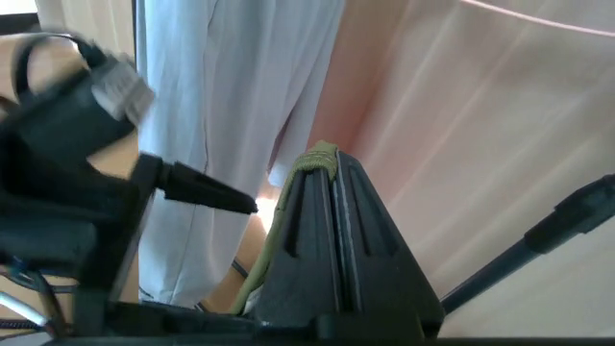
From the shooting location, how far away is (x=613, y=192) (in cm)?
26.2

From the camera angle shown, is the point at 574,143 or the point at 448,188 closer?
the point at 574,143

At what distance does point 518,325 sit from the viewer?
28.92 inches

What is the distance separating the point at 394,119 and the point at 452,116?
11.0 cm

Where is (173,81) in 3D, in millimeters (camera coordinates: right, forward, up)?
(-168, 396, 117)

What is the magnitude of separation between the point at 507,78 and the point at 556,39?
75 mm

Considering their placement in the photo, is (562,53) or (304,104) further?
(304,104)

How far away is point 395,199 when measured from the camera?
0.737 meters

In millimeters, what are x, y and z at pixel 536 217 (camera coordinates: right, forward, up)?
(432, 572, -83)

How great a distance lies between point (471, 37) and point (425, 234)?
1.464 ft

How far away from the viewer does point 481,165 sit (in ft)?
1.921

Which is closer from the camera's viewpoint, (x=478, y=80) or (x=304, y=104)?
(x=478, y=80)

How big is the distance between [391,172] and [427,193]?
89 mm

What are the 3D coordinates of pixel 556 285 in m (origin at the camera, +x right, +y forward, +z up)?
(0.518, 0.629, -0.232)

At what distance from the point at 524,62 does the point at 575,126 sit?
12.5 centimetres

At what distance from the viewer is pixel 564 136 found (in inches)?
19.11

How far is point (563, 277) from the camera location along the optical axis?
2.006 feet

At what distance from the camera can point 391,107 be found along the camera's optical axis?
622mm

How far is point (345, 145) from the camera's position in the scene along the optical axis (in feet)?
2.424

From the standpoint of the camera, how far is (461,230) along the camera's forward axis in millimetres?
677

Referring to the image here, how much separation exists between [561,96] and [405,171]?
29.8 centimetres
